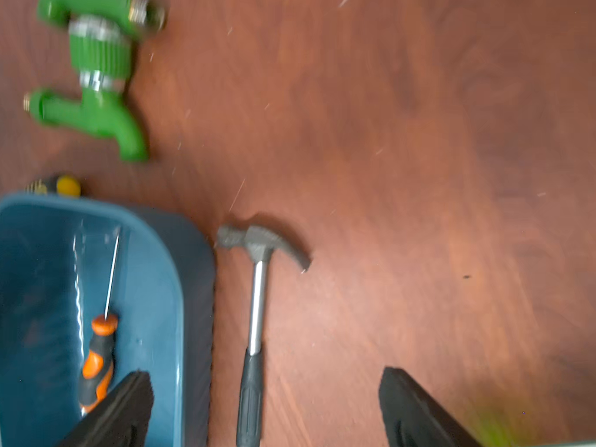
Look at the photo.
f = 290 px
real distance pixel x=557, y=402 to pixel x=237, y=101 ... 256 mm
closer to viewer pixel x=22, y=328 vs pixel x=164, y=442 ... Pixel x=22, y=328
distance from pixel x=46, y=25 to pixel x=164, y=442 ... 338 mm
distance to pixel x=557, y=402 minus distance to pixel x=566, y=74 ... 24 mm
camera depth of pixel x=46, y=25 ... 216 mm
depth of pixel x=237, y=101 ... 193 mm
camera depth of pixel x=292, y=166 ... 193 mm
